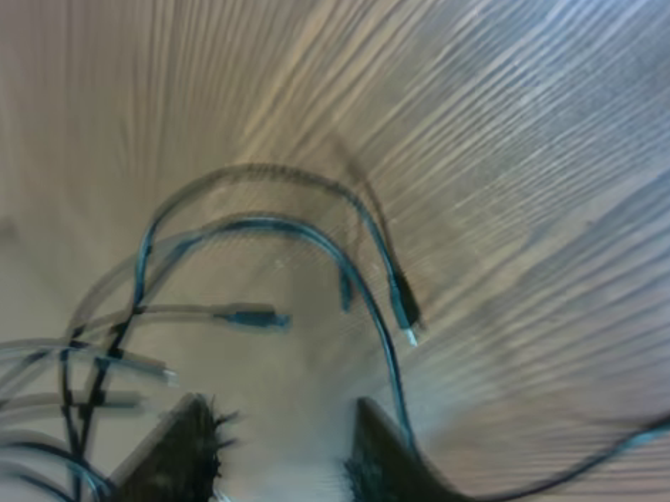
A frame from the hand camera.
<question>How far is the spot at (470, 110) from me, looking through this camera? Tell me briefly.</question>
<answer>Looks like 8.8 inches.</answer>
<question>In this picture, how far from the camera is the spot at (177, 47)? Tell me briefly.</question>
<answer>Approximately 12.7 inches.</answer>
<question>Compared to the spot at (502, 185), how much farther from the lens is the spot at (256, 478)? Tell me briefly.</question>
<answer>Close to 18.7 inches.</answer>
